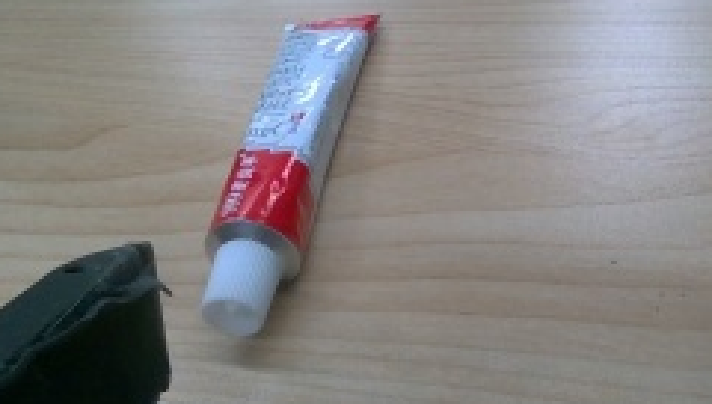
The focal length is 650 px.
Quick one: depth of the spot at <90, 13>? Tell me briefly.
The depth is 27.3 centimetres.
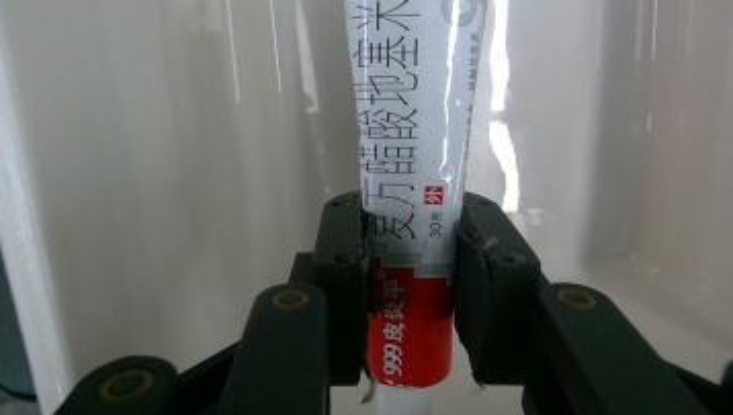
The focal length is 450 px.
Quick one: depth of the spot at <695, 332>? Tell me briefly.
The depth is 19.5 centimetres.
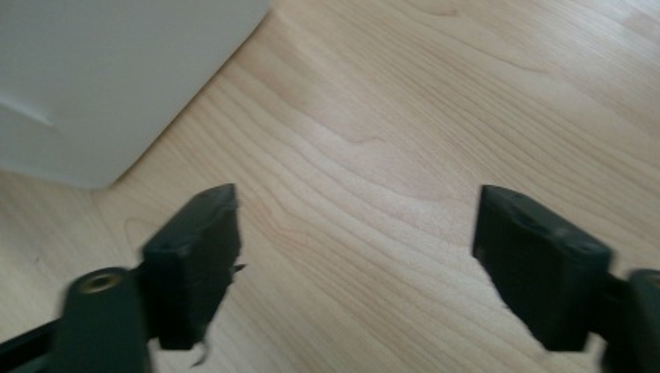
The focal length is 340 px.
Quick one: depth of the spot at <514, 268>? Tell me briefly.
The depth is 7.9 centimetres.
